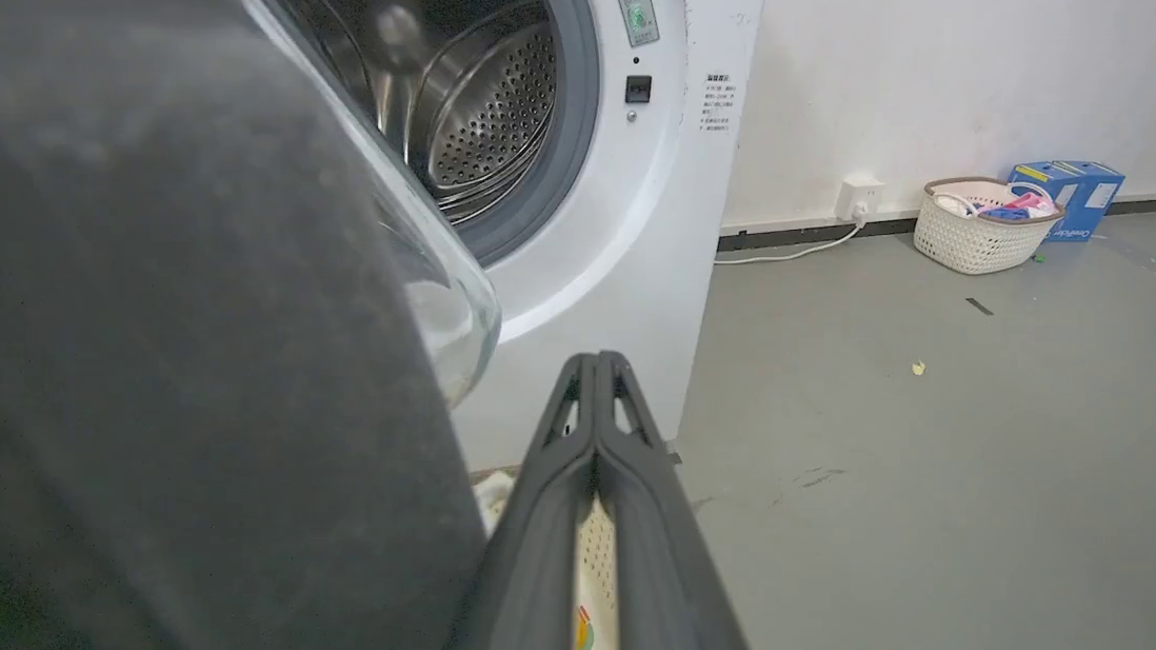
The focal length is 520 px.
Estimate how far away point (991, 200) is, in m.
1.17
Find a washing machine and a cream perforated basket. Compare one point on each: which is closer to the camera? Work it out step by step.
Washing machine: pixel (480, 91), depth: about 68.3 cm
Cream perforated basket: pixel (980, 243), depth: about 112.3 cm
Compare the depths: 68.3 < 112.3
Closer: washing machine
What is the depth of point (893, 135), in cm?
114.4
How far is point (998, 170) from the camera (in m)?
1.29
